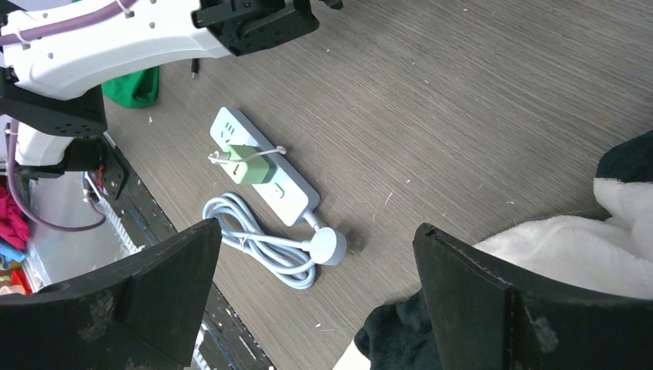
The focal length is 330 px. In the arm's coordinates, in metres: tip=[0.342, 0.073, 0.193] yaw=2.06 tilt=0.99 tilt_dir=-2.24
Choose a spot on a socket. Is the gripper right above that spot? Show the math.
Socket: at (296, 202)
Going straight down, the gripper lands at: (422, 207)
Offset right in the picture ≈ -0.126 m
Offset up in the picture ≈ 0.004 m
Picture right, in the arm's axes = (cos(yaw), sin(yaw)) = (cos(2.06), sin(2.06)) = (-0.470, 0.883)
Picture up, in the arm's axes = (-sin(yaw), cos(yaw)) = (-0.883, -0.470)
Move = offset right * picture right + offset up * picture up = -0.126 * (-0.470, 0.883) + 0.004 * (-0.883, -0.470) = (0.056, -0.113) m
New position = tip + move = (0.342, 0.073) + (0.056, -0.113) = (0.398, -0.040) m
Length of the move = sqrt(0.056^2 + (-0.113)^2) = 0.126 m
Lined up (within 0.02 m)? 0.126 >= 0.02, so no
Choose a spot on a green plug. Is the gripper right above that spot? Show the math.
Green plug: at (248, 164)
Going straight down, the gripper lands at: (422, 207)
Offset right in the picture ≈ -0.155 m
Offset up in the picture ≈ 0.042 m
Picture right, in the arm's axes = (cos(yaw), sin(yaw)) = (cos(2.06), sin(2.06)) = (-0.470, 0.883)
Picture up, in the arm's axes = (-sin(yaw), cos(yaw)) = (-0.883, -0.470)
Move = offset right * picture right + offset up * picture up = -0.155 * (-0.470, 0.883) + 0.042 * (-0.883, -0.470) = (0.036, -0.157) m
New position = tip + move = (0.342, 0.073) + (0.036, -0.157) = (0.378, -0.084) m
Length of the move = sqrt(0.036^2 + (-0.157)^2) = 0.161 m
Lined up (within 0.02 m)? 0.161 >= 0.02, so no
